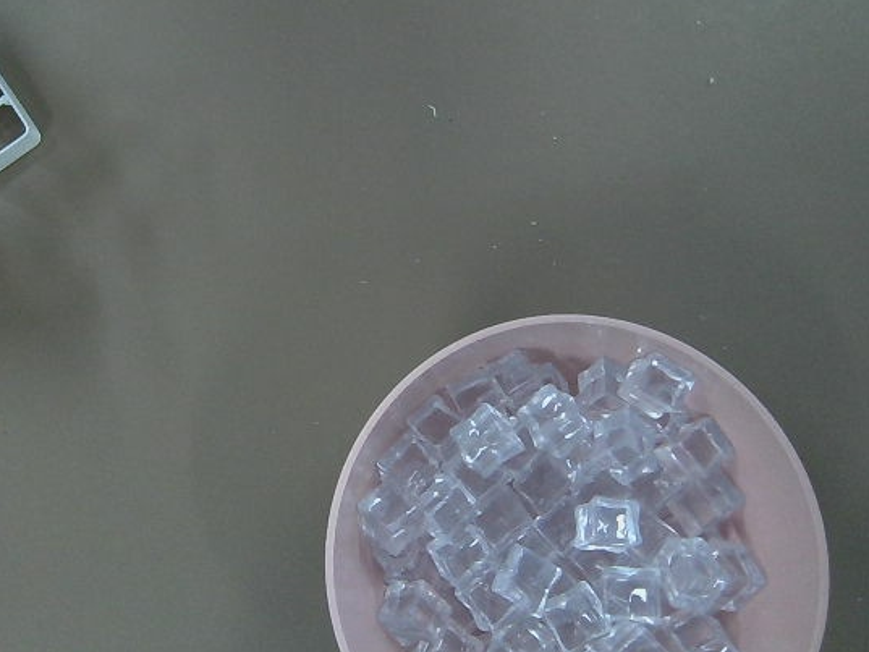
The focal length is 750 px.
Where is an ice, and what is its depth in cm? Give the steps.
Location: (654, 385)
Edges: (629, 369), (683, 402)
Span in the image = √((683 − 629)² + (402 − 369)²) = 63 px
True span ≈ 2.6 cm
Distance = focal length × true span ÷ span in the image = 750 × 2.6 ÷ 63 = 31.0 cm
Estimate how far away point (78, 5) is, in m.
0.439
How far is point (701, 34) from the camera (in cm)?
41.8
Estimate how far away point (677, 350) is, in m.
0.314
